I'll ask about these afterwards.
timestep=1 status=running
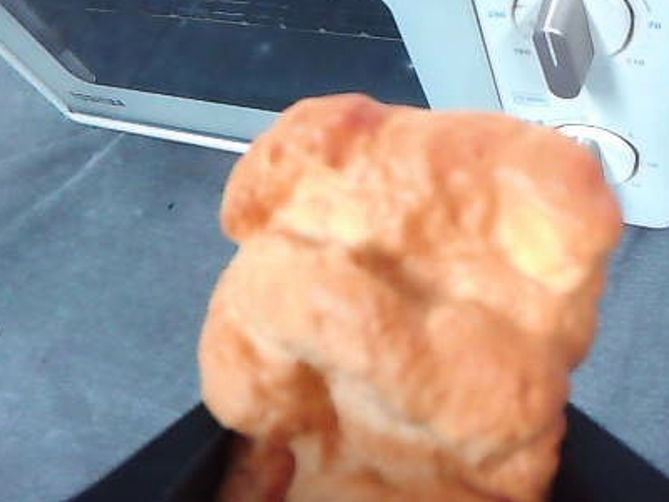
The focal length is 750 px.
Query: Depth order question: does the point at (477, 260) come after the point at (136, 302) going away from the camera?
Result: No.
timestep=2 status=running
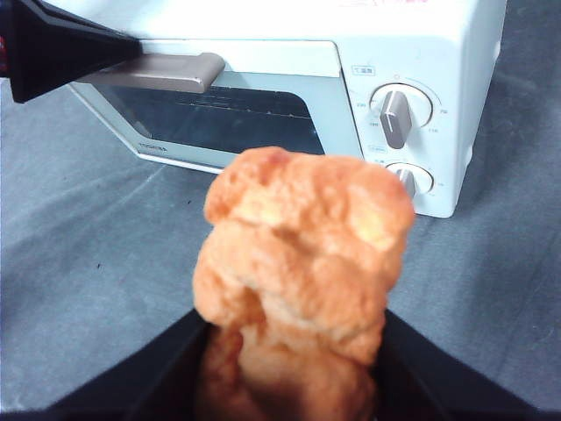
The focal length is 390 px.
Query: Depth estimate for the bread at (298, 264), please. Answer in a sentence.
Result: From the lens, the bread at (298, 264) is about 8.0 centimeters away.
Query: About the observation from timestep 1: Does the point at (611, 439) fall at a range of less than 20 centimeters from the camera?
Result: Yes.
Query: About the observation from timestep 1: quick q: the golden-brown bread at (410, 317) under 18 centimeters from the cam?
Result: Yes.
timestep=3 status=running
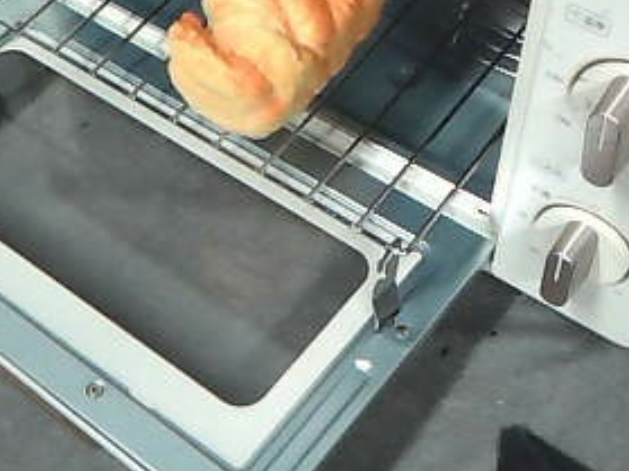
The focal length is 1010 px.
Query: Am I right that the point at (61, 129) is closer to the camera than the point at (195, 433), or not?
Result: No.
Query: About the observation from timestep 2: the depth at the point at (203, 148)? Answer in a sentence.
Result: Relative to the camera, the point at (203, 148) sits at a depth of 40.6 centimeters.
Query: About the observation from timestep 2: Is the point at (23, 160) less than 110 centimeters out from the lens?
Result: Yes.
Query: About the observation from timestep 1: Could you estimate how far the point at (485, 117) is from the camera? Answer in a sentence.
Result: The distance between the lens and the point at (485, 117) is 9.2 centimeters.
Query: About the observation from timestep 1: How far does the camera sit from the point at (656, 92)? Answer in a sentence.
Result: The estimated depth of the point at (656, 92) from the camera is 23.9 centimeters.
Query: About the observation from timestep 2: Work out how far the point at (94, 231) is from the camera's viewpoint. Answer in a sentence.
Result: Relative to the camera, the point at (94, 231) sits at a depth of 48.0 centimeters.
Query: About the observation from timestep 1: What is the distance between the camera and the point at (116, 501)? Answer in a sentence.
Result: The photo places the point at (116, 501) at a depth of 8.6 centimeters.
